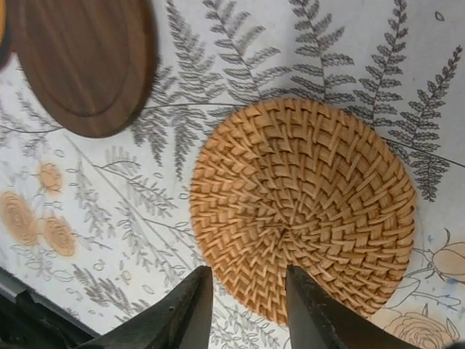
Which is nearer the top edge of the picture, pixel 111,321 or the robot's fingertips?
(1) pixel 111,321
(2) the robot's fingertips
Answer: 2
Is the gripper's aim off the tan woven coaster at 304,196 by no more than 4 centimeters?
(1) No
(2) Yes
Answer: 2
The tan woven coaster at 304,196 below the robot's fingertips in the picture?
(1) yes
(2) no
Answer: 2
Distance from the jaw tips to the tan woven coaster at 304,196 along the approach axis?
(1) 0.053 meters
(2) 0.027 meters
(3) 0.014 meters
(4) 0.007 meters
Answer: 2
